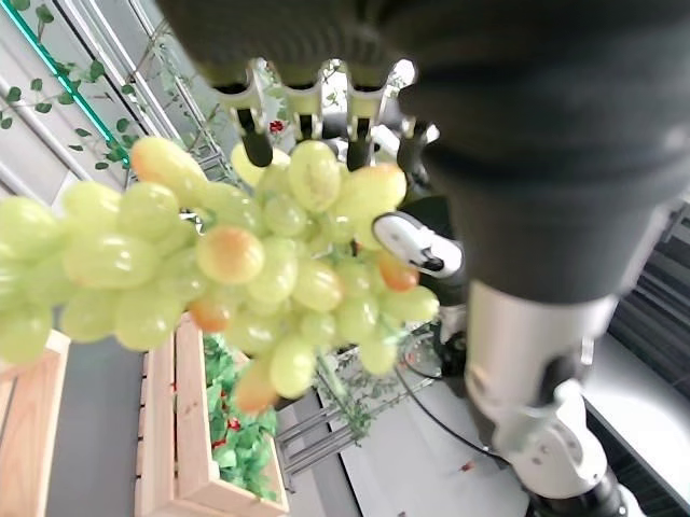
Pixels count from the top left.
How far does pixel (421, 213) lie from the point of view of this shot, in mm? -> Estimated at 225 mm.
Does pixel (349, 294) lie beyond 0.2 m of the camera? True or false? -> false
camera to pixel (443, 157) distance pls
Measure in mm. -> Somewhere near 68 mm.
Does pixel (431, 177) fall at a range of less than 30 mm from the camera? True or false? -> false
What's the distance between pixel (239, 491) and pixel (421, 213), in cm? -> About 55 cm.
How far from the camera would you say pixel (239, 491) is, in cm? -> It's 54 cm away.
